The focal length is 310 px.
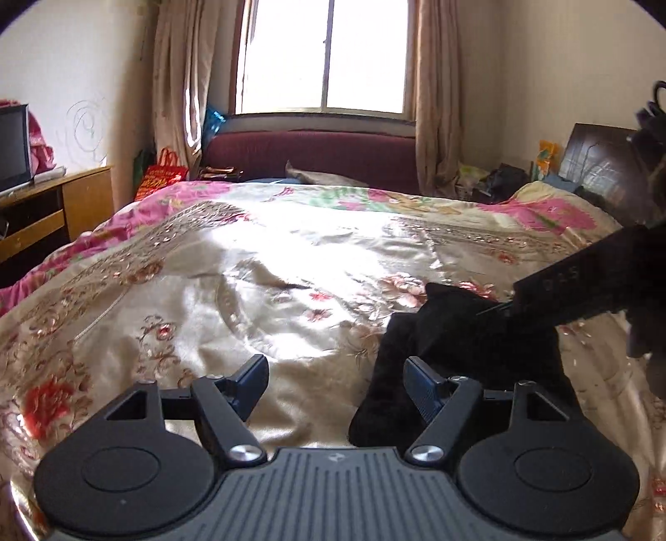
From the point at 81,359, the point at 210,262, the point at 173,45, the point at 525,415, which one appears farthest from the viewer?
the point at 173,45

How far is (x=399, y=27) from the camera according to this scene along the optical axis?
1.80 meters

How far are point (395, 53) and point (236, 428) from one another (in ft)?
8.93

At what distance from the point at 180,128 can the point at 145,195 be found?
21.43 inches

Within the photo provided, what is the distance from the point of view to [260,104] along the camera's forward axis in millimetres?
2096

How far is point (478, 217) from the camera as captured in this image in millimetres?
988

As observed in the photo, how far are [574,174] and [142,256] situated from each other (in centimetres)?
179.0

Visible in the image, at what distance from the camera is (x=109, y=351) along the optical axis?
282 mm

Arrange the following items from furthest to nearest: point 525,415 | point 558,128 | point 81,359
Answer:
point 558,128 → point 81,359 → point 525,415

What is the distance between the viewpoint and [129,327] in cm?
32.2

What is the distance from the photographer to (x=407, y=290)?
0.49 metres

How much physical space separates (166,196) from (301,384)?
3.288 feet

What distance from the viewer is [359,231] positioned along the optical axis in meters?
0.72

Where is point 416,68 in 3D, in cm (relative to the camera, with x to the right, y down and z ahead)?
(62.7, -172.6, 191.5)

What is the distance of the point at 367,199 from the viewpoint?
42.25 inches

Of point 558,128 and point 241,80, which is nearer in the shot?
point 558,128

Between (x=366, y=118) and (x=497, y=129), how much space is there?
41.67 inches

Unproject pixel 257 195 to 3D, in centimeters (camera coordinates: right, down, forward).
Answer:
(-28.7, -34.3, 107.5)

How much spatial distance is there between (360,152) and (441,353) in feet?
6.82

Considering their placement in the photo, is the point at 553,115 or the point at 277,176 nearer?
the point at 553,115

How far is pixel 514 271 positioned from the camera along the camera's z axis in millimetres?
632

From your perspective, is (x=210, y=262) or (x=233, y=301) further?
(x=210, y=262)

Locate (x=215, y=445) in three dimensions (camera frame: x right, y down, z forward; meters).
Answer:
(-0.029, 0.038, 0.065)
